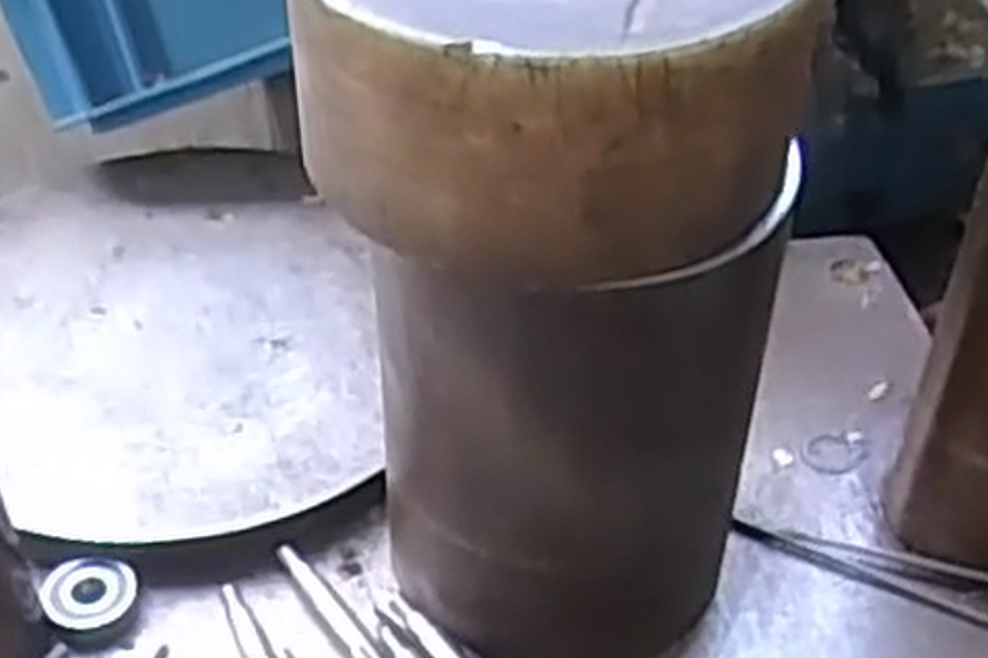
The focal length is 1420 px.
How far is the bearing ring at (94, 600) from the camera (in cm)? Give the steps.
Edge pixels: (37, 594), (139, 594)
Real size ≈ 3.9 cm
Size in pixels = 139 − 37 = 102 px
Distance from the camera = focal length × real size ÷ size in pixels = 1420 × 3.9 ÷ 102 = 54.3 cm
